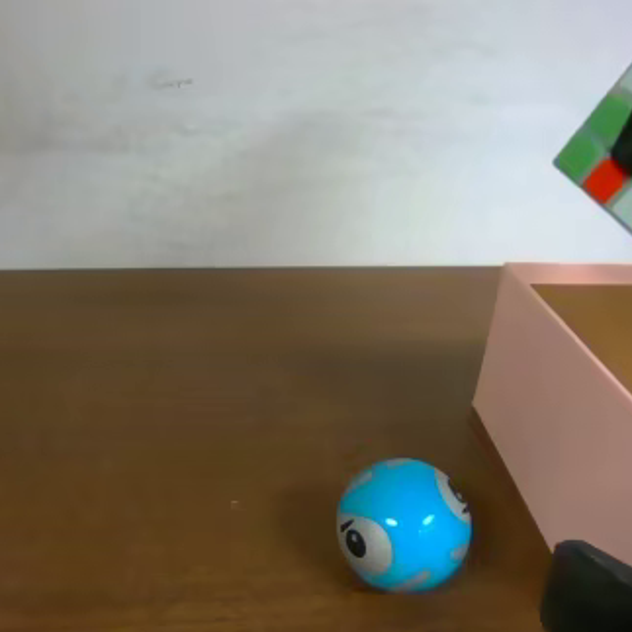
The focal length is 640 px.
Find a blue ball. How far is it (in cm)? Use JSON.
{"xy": [406, 521], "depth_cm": 26.5}
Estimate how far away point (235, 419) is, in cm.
40.9
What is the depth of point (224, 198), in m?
0.593
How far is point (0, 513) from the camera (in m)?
0.335
